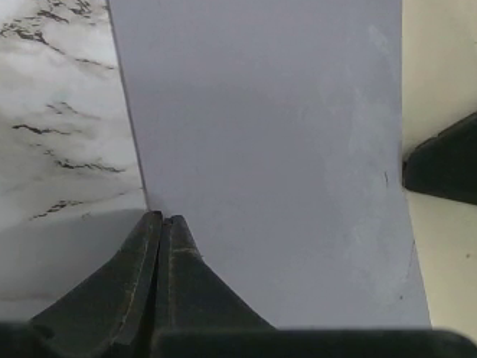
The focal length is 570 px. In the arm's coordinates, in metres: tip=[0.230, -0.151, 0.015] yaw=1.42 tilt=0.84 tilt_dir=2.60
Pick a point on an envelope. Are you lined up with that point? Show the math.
Envelope: pixel (255, 65)
Going straight down, the gripper lands at: (156, 225)
Error right in the image: about 0.030 m
Error up in the image: about 0.043 m
Image right, in the arm's axes = (cos(yaw), sin(yaw)) = (cos(1.42), sin(1.42)) = (0.150, 0.989)
Image up, in the arm's axes = (-sin(yaw), cos(yaw)) = (-0.989, 0.150)
Move = error right * image right + error up * image up = 0.030 * (0.150, 0.989) + 0.043 * (-0.989, 0.150) = (-0.038, 0.036) m
New position = tip + move = (0.230, -0.151) + (-0.038, 0.036) = (0.192, -0.115) m
Length of the move = sqrt((-0.038)^2 + 0.036^2) = 0.052 m
Lined up (within 0.02 m)? 0.052 >= 0.02, so no
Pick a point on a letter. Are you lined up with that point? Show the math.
Letter: pixel (457, 38)
Going straight down, the gripper lands at: (156, 225)
Error right in the image: about 0.098 m
Error up in the image: about 0.052 m
Image right, in the arm's axes = (cos(yaw), sin(yaw)) = (cos(1.42), sin(1.42)) = (0.150, 0.989)
Image up, in the arm's axes = (-sin(yaw), cos(yaw)) = (-0.989, 0.150)
Move = error right * image right + error up * image up = 0.098 * (0.150, 0.989) + 0.052 * (-0.989, 0.150) = (-0.037, 0.105) m
New position = tip + move = (0.230, -0.151) + (-0.037, 0.105) = (0.193, -0.046) m
Length of the move = sqrt((-0.037)^2 + 0.105^2) = 0.111 m
Lined up (within 0.02 m)? 0.111 >= 0.02, so no
